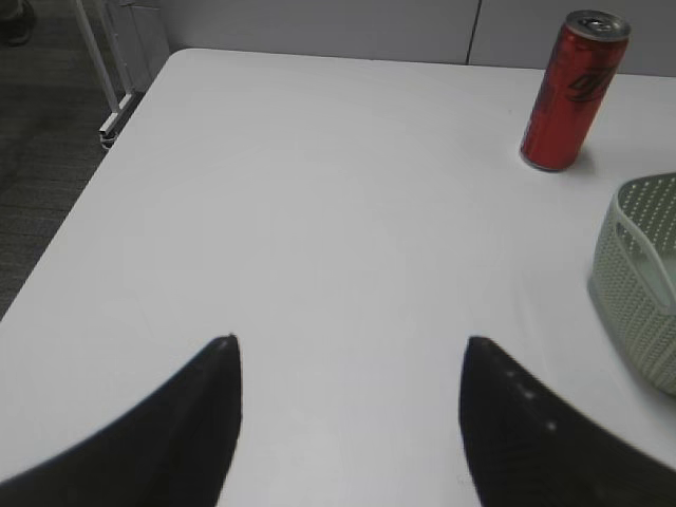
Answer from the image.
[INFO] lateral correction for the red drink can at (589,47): right
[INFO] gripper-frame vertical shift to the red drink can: up: 7 cm
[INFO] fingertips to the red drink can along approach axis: 36 cm
